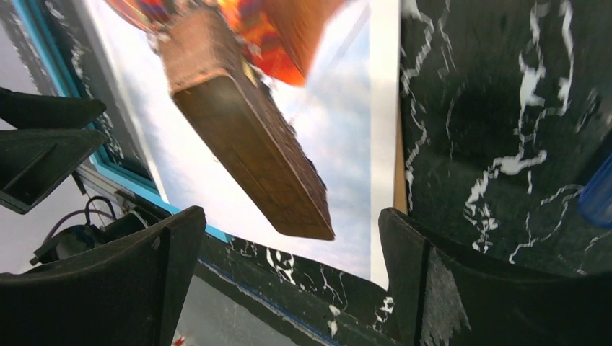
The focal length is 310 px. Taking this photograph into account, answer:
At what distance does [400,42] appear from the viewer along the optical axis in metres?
0.162

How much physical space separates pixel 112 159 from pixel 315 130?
0.444 meters

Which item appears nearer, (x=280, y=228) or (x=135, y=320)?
(x=135, y=320)

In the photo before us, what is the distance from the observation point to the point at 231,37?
210mm

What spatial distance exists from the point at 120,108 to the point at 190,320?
53.3cm

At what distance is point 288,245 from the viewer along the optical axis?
291 mm

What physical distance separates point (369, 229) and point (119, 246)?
17.1 centimetres

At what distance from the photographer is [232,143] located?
26.4 cm

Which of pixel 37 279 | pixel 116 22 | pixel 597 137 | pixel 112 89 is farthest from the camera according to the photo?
pixel 112 89

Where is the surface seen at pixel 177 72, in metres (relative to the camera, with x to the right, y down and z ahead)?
(-0.103, -0.084, 0.250)

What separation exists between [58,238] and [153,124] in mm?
279

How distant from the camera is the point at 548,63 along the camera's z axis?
0.428 feet

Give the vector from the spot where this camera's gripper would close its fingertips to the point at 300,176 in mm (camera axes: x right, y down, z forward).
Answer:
(3, -18, 96)

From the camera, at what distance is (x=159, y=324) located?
0.341 ft

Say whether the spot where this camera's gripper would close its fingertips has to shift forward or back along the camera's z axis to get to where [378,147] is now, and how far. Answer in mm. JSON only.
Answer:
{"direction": "forward", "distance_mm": 43}

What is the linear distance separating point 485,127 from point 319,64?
0.324 ft

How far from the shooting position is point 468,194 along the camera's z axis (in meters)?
0.179

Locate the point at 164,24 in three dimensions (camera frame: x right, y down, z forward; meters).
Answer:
(-0.106, -0.113, 0.231)

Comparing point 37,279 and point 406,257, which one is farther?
point 406,257

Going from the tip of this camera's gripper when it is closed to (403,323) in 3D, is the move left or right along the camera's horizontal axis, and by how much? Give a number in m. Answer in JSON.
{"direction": "right", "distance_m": 0.044}

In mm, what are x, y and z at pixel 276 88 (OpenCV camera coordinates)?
(-20, -61, 215)

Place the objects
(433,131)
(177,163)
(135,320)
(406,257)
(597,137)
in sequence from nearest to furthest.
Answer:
(135,320) → (406,257) → (597,137) → (433,131) → (177,163)

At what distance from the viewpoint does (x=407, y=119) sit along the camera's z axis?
180mm

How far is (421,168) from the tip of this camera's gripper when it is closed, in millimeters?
89

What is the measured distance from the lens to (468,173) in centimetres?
17.3

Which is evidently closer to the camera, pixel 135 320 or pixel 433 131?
pixel 135 320

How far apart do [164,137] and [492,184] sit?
29.2cm
